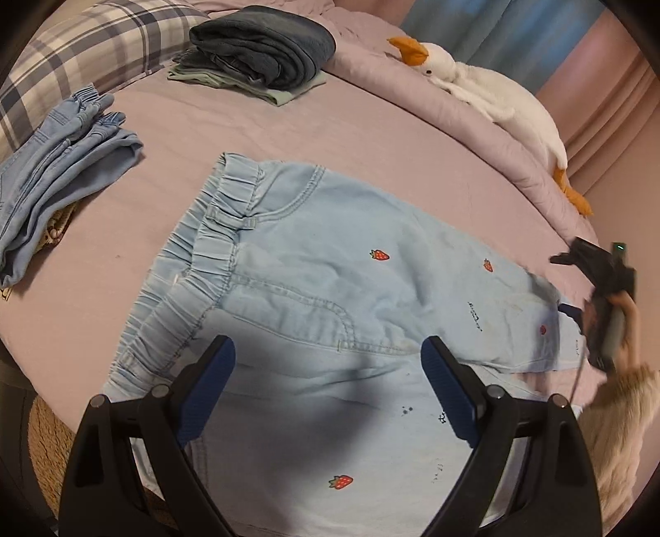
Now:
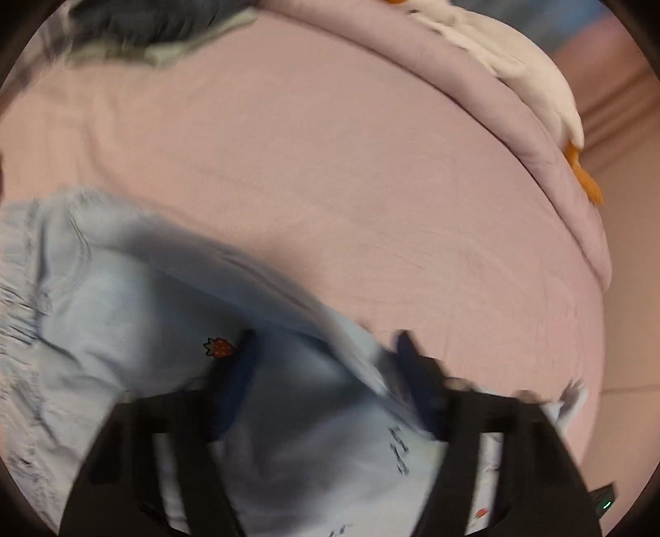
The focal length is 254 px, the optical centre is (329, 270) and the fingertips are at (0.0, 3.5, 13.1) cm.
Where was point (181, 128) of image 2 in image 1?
[319, 151]
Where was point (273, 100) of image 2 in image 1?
[366, 144]
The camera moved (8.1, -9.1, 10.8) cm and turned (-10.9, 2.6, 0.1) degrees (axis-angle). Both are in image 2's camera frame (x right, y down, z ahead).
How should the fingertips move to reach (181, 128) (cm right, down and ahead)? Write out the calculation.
In image 1: (319, 151)
Lens distortion: too large to triangulate
Estimated depth ~ 13.9 cm
Right of the camera ~ -10.7 cm
Down from the camera ~ -10.3 cm
Offset = (right, down, depth) - fingertips = (-10.7, -10.3, 13.9) - (0.0, 3.5, 13.1) = (-10.7, -13.8, 0.8) cm
Is that point where the fingertips would close? no
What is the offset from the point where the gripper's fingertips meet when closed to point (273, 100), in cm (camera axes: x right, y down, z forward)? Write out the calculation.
In image 1: (366, 144)
Lens distortion: too large to triangulate
Estimated depth ~ 17.4 cm
Right of the camera ~ -4.7 cm
Down from the camera ~ -14.2 cm
Offset = (right, down, depth) - fingertips = (-4.7, -14.2, 17.4) - (0.0, 3.5, 13.1) = (-4.7, -17.7, 4.3) cm
Is that point where the fingertips would close? no
